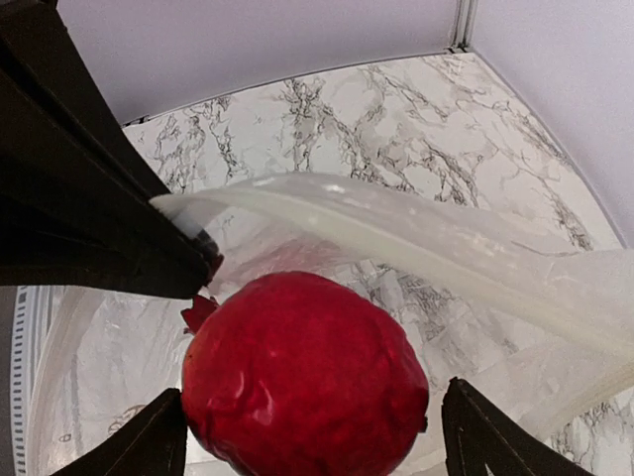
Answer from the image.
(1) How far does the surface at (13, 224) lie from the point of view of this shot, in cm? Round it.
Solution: 7
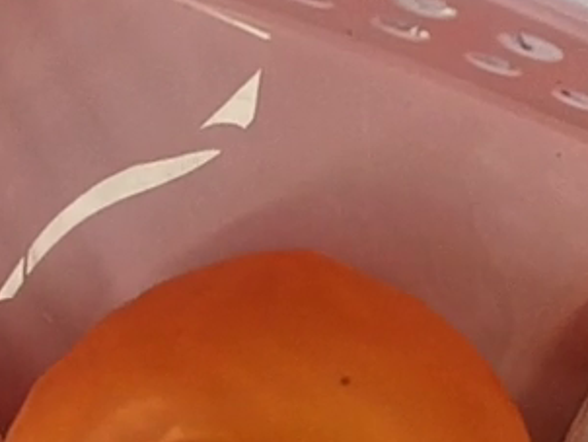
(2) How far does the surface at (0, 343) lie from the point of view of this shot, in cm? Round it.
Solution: 12
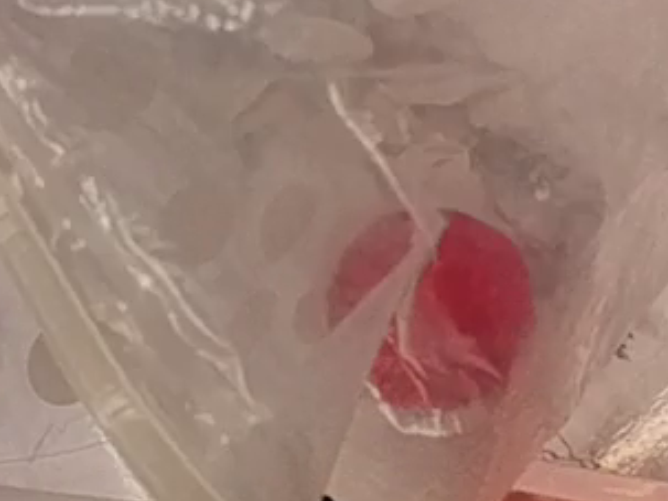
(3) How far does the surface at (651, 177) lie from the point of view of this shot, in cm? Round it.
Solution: 33
